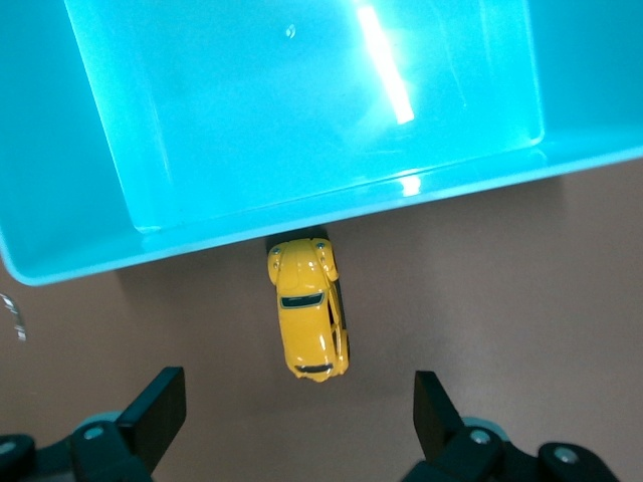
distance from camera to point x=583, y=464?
9.2 centimeters
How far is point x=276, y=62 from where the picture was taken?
26.4 centimeters
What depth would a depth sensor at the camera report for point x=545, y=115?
24.4 centimeters
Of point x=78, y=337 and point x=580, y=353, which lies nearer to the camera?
Point x=580, y=353
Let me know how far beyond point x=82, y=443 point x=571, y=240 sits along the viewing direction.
16.4 centimeters
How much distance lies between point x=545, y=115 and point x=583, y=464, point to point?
21.7 centimeters
